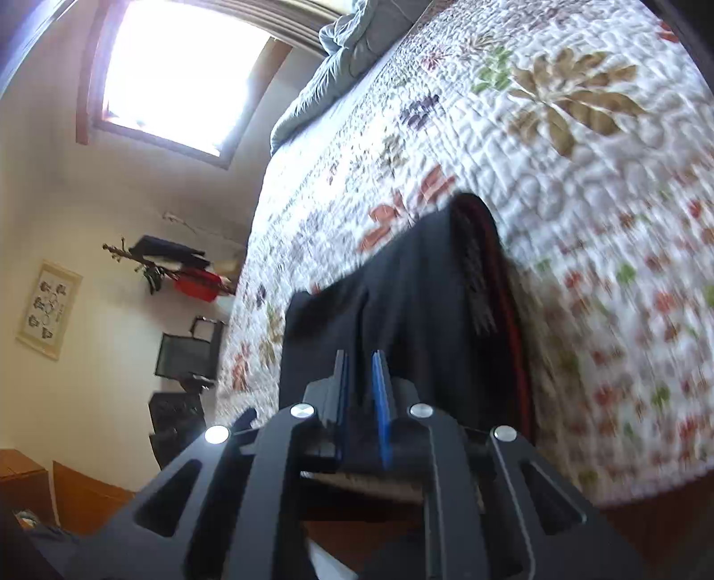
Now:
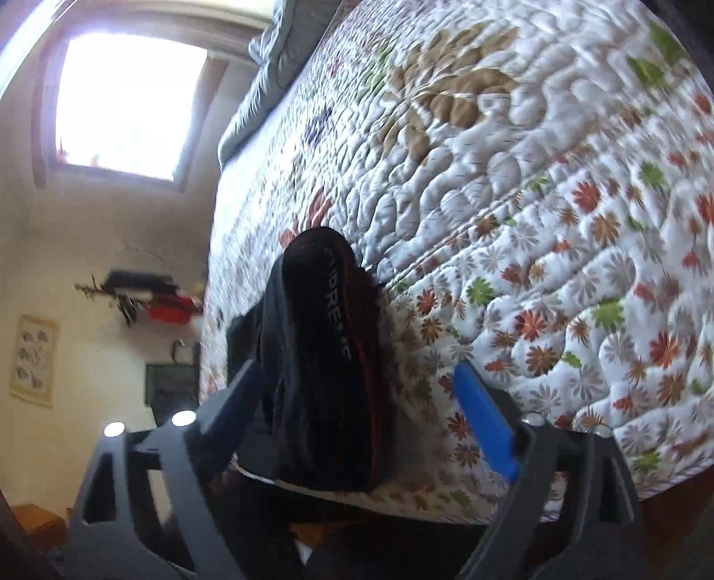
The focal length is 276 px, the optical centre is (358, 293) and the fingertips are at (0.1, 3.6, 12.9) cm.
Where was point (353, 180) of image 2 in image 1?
[488, 160]
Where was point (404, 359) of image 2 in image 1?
[545, 335]
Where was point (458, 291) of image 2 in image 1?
[605, 273]
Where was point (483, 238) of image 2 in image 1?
[626, 231]
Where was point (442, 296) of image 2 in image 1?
[591, 277]
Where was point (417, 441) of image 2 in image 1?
[552, 416]
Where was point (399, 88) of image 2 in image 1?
[531, 89]
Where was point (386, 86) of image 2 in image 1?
[514, 84]
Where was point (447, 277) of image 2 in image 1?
[594, 260]
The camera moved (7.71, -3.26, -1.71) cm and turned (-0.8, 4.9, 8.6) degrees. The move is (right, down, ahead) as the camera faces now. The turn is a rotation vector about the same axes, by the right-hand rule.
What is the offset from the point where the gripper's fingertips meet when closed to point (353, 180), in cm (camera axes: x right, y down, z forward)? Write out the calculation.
Same point in image 1: (488, 160)
Lens distortion: too large to triangulate
Estimated depth ~ 21.7 cm
Right of the camera ~ -0.5 cm
Down from the camera ~ -9.4 cm
From the fingertips = (right, down, depth) - fingertips = (-0.5, -9.4, 21.7) - (0.1, 3.6, 12.9) = (-0.6, -13.0, 8.8) cm
Between the fingers? no
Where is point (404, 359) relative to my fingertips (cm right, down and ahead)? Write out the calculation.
Same point in image 1: (545, 335)
Lens distortion: too large to triangulate
Estimated depth ~ 16.2 cm
Right of the camera ~ 2.8 cm
Down from the camera ~ 4.0 cm
From the fingertips = (right, down, depth) - fingertips = (2.8, 4.0, 16.2) - (0.1, 3.6, 12.9) = (2.7, 0.4, 3.3) cm
Between the fingers? no
